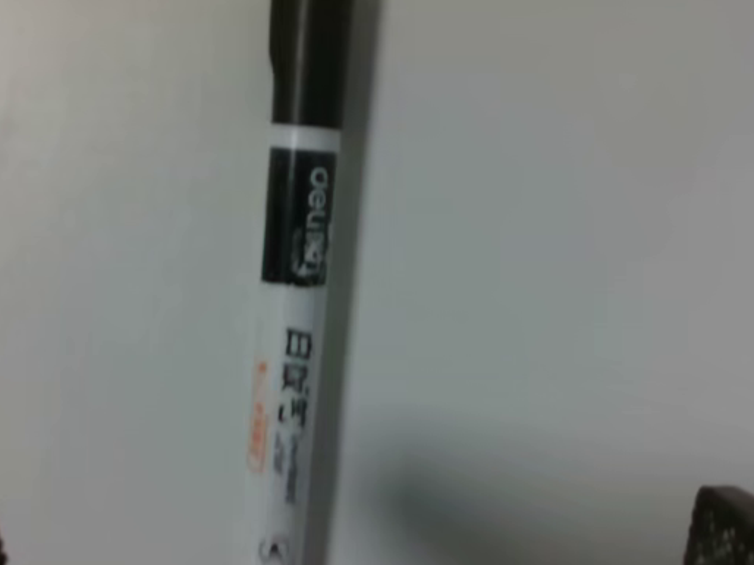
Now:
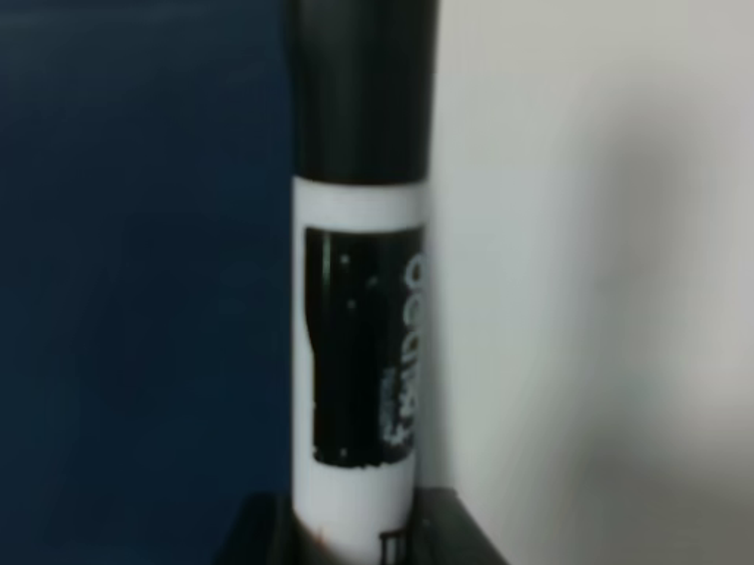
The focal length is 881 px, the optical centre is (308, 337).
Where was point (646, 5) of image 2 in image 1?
out of view
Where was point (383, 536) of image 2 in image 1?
moved
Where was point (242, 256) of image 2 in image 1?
out of view
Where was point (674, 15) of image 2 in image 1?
out of view
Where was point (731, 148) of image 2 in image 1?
[53, 473]
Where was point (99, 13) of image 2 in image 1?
out of view
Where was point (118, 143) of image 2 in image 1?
out of view
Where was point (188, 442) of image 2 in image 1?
out of view
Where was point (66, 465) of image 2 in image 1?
out of view
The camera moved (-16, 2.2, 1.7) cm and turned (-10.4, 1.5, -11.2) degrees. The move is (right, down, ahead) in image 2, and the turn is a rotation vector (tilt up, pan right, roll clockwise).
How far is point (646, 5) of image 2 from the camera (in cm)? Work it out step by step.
Same point in image 1: out of view, so can't triangulate
Depth by eye ≈ 18.7 cm
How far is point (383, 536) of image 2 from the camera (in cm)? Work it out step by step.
Same point in image 1: it moved, so can't triangulate
Depth by eye ≈ 9.9 cm
